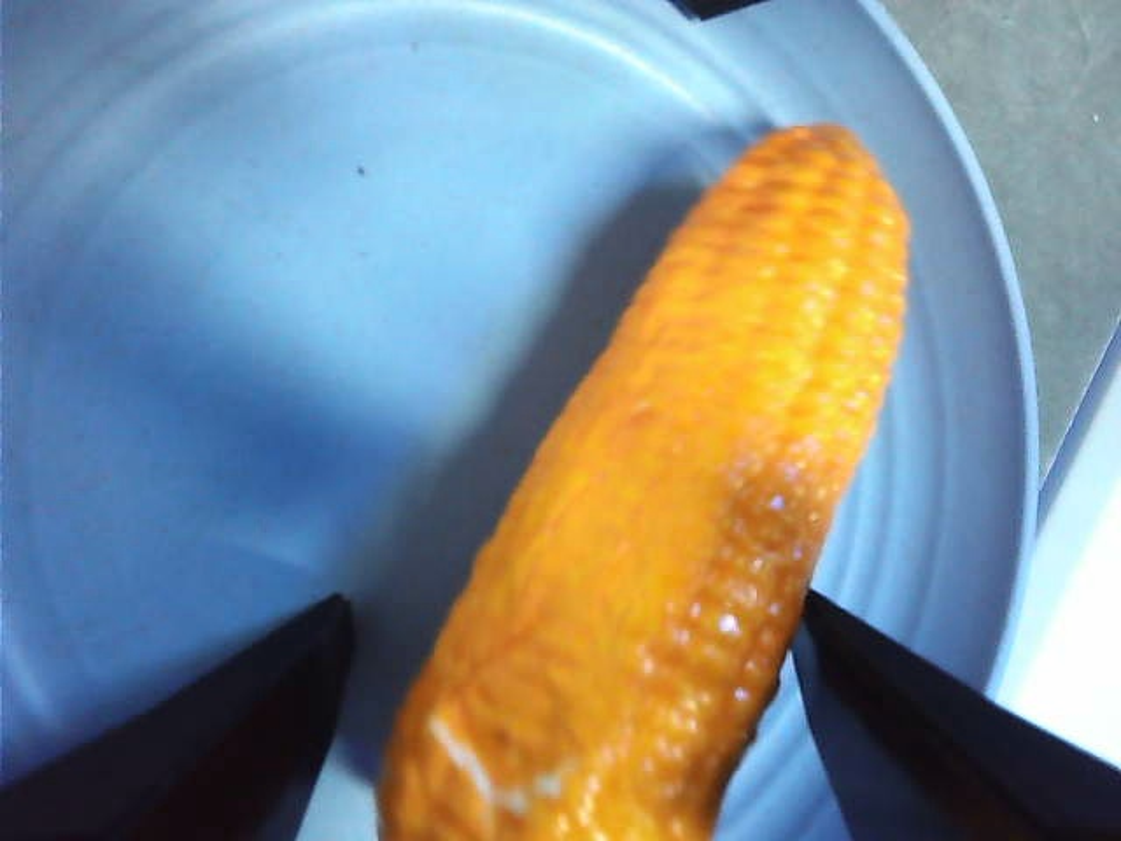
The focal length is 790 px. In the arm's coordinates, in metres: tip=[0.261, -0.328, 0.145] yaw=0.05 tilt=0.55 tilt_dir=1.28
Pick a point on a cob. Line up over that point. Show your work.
Cob: at (575, 605)
Where the gripper would land: (580, 612)
Gap right in the image ≈ -0.006 m
Gap up in the image ≈ 0.002 m
Image right, in the arm's axes = (cos(yaw), sin(yaw)) = (cos(0.05), sin(0.05)) = (0.999, 0.050)
Image up, in the arm's axes = (-sin(yaw), cos(yaw)) = (-0.050, 0.999)
Move = gap right * image right + gap up * image up = -0.006 * (0.999, 0.050) + 0.002 * (-0.050, 0.999) = (-0.006, 0.002) m
Goal = tip + move = (0.261, -0.328) + (-0.006, 0.002) = (0.255, -0.326) m
Distance to move = sqrt((-0.006)^2 + 0.002^2) = 0.006 m
Lined up before moving (within 0.02 m)? 0.006 < 0.02, so yes
